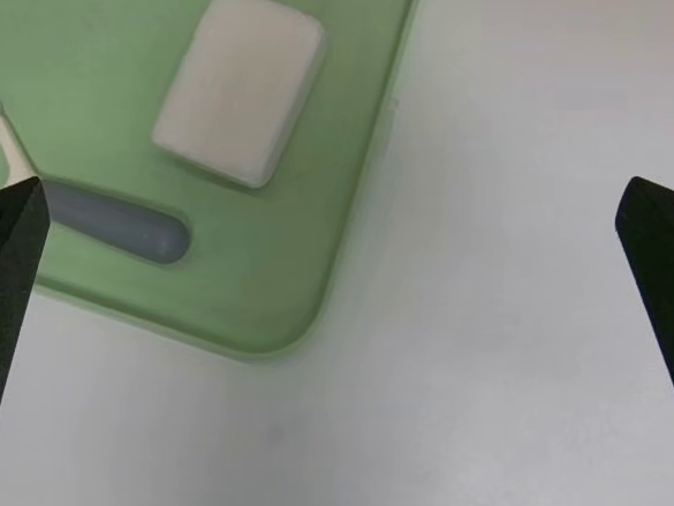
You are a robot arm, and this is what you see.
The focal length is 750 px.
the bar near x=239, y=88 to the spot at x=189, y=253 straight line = 8.4 cm
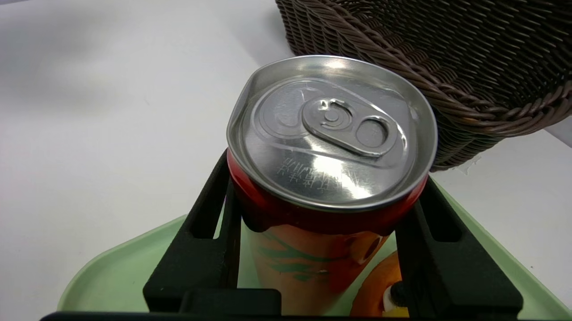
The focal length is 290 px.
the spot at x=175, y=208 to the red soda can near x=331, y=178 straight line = 17.4 cm
